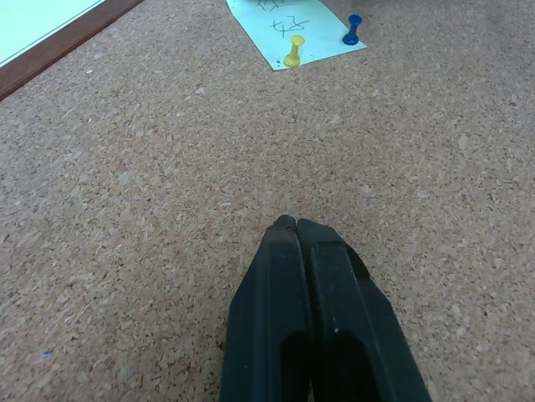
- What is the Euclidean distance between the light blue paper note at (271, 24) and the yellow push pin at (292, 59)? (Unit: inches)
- 1.4 in
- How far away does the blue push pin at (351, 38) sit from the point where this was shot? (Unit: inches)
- 6.4 in
